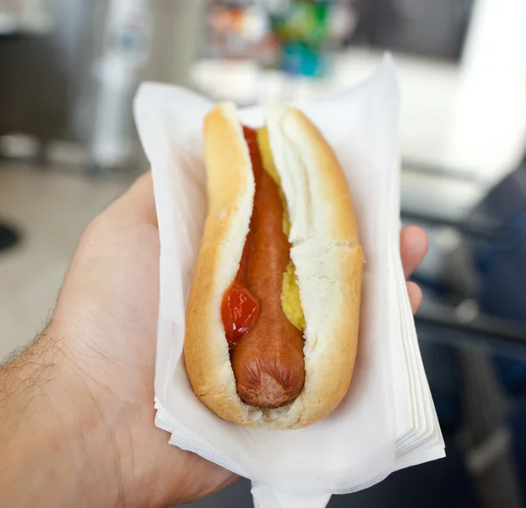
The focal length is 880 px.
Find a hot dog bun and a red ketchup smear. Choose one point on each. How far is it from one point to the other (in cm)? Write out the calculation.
Hot dog bun: at (308, 253), depth ≈ 36.3 cm
Red ketchup smear: at (238, 290), depth ≈ 34.4 cm
Gap in the image plane ≈ 3.2 cm
Depth gap = 36.3 − 34.4 = 1.9 cm
Distance = √(gap in the image plane² + depth gap²) = √(3.2² + 1.9²) = 3.7 cm
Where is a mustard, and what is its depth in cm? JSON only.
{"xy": [289, 273], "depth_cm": 36.3}
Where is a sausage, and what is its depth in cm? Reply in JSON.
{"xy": [261, 305], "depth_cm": 33.8}
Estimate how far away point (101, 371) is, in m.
0.34
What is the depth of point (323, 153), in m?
0.40
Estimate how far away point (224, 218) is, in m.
0.37
